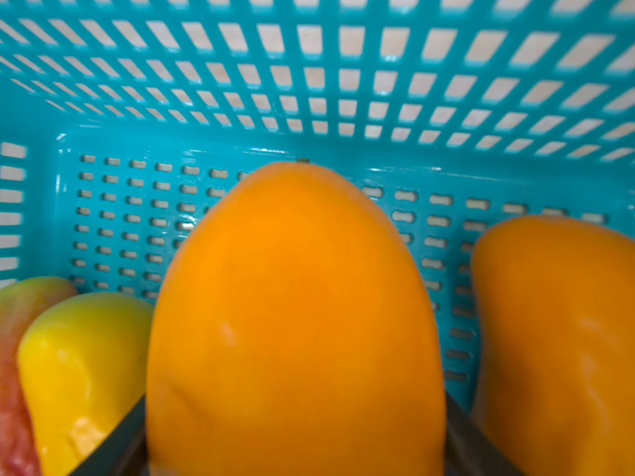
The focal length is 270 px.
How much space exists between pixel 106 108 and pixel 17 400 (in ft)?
0.37

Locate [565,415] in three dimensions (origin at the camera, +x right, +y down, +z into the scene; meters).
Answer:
(0.064, 0.042, 0.075)

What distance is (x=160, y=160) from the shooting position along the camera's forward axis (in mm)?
130

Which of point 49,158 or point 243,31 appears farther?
point 49,158

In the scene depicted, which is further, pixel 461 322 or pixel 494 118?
pixel 461 322

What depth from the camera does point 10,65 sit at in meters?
0.10

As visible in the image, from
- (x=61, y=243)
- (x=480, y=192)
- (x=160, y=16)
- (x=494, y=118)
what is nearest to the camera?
(x=160, y=16)

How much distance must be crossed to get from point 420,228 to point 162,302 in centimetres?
10.0

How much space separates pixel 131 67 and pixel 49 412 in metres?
0.10

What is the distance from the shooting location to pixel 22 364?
80mm

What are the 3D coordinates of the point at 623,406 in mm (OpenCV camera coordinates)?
(72, 37, 69)

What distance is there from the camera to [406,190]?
0.391ft

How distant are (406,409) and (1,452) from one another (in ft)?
0.45

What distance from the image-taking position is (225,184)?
127 millimetres

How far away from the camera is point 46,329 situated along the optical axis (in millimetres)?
80

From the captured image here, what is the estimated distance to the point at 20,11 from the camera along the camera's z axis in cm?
7.2

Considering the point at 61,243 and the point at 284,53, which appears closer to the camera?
the point at 284,53

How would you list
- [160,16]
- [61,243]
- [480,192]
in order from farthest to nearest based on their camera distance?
[61,243], [480,192], [160,16]

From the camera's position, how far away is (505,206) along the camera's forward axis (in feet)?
0.39

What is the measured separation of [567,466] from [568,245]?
0.05m

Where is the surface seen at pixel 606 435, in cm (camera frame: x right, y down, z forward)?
(6.8, 4.4, 7.0)

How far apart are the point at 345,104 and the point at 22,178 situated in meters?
0.16

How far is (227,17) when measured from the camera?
0.221 ft
